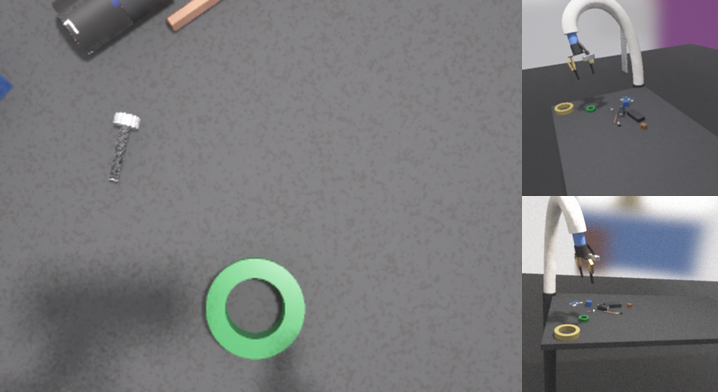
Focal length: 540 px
How far is the spot at pixel (423, 254) from where the picture was taken? In inches, please. Tell me briefly.
Answer:
About 12.1 inches.
How much distance separates the camera from the bolt at (122, 141)? In inches, please. Tell me briefly.
Answer:
11.7 inches from the camera.
How far away does the spot at pixel (219, 25) sit from the point where this was shot? In inches, please. Answer in a sentence.
Answer:
I'd say 12.3 inches.
For this image, determine the depth of the spot at pixel (411, 190). In inches, please. Answer in a sentence.
Answer:
The spot at pixel (411, 190) sits about 12.2 inches away.
the depth at the spot at pixel (48, 135)? In inches, please. Tell me briefly.
Answer:
12.1 inches, roughly.
